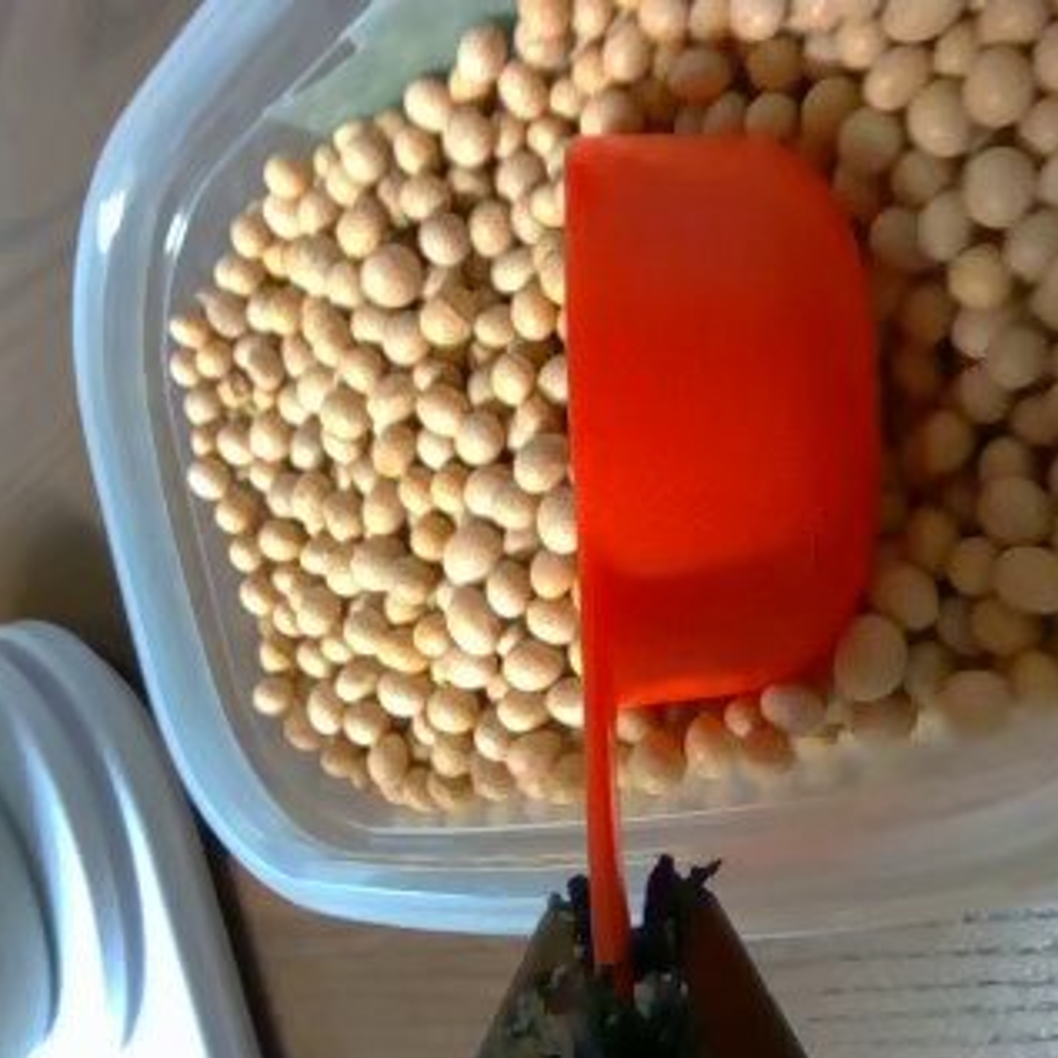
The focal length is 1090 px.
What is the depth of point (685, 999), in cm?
7.2
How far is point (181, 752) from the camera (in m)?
0.161
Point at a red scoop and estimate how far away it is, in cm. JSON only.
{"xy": [722, 335], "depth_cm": 10.0}
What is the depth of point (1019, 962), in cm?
16.2
